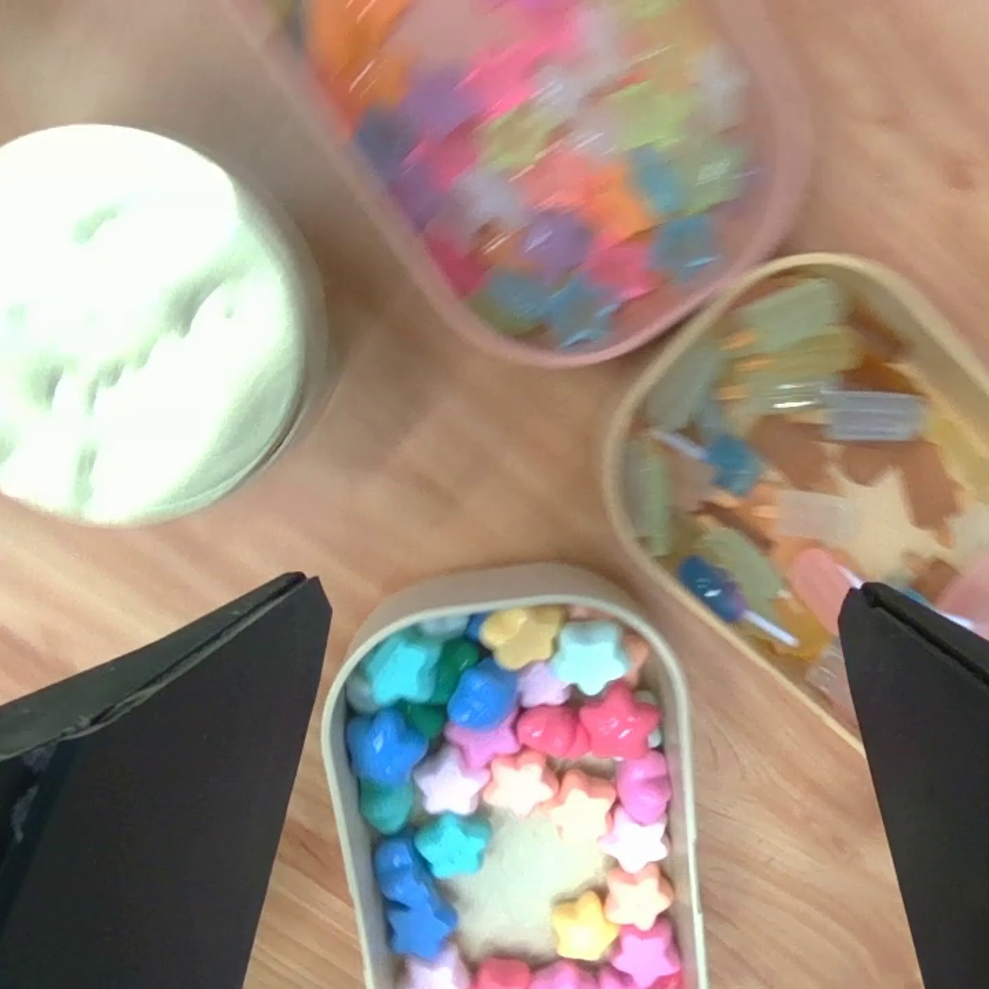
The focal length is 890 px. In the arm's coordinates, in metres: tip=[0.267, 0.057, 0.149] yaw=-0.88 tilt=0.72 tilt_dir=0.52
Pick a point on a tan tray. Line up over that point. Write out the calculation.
Tan tray: pixel (528, 585)
Where the gripper would land: (528, 474)
Error right in the image ~ -0.003 m
Error up in the image ~ -0.027 m
Image right, in the arm's axes = (cos(yaw), sin(yaw)) = (cos(-0.88), sin(-0.88)) = (0.637, -0.771)
Image up, in the arm's axes = (-sin(yaw), cos(yaw)) = (0.771, 0.637)
Move = error right * image right + error up * image up = -0.003 * (0.637, -0.771) + (-0.027) * (0.771, 0.637) = (-0.023, -0.015) m
Goal = tip + move = (0.267, 0.057) + (-0.023, -0.015) = (0.244, 0.042) m
Length of the move = sqrt((-0.023)**2 + (-0.015)**2) = 0.027 m
Lined up before the move (within 0.02 m)? 0.027 >= 0.02, so no
